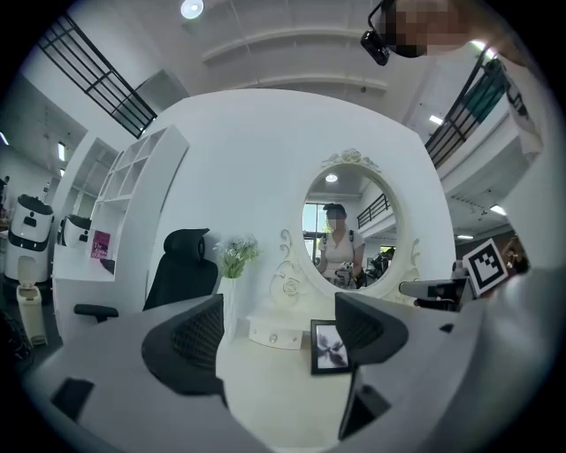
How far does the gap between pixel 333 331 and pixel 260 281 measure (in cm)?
35.1

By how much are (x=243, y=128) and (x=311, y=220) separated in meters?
0.884

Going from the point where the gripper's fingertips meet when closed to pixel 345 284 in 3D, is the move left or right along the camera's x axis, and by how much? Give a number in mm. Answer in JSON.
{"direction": "right", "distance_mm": 250}

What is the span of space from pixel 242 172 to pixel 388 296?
94.8cm

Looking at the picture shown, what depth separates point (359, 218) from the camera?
1.860 ft

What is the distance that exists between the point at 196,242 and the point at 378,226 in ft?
2.671

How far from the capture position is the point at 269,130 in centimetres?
79.4

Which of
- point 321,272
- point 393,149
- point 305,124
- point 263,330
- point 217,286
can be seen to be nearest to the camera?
point 263,330

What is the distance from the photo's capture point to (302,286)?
19.52 inches

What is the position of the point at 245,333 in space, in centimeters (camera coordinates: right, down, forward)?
(-13.1, 37.4, 39.3)

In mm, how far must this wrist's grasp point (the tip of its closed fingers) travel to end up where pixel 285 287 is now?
422

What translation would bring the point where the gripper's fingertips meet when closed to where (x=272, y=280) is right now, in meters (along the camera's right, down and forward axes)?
(-0.047, 0.158, 0.407)

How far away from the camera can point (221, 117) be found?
100.4 cm

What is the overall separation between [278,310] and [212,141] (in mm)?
1238

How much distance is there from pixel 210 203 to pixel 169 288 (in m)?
0.509

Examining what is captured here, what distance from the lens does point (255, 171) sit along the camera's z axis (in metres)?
0.714

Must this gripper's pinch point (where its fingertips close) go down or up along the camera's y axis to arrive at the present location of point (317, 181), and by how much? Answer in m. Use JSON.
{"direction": "up", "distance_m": 0.273}

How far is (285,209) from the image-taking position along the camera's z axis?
2.024ft

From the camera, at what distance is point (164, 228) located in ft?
2.430

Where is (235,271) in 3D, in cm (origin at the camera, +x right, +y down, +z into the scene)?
(-14.4, 13.4, 38.9)

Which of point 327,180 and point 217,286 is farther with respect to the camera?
point 327,180

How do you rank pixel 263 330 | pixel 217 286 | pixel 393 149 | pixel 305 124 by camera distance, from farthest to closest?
pixel 305 124 > pixel 393 149 > pixel 217 286 > pixel 263 330

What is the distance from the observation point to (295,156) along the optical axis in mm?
685

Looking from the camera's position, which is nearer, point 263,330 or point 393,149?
point 263,330

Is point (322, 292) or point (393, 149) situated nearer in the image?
point (322, 292)

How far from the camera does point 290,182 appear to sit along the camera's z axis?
646mm

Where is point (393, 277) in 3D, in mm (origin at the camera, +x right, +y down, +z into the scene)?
(460, 205, 439)
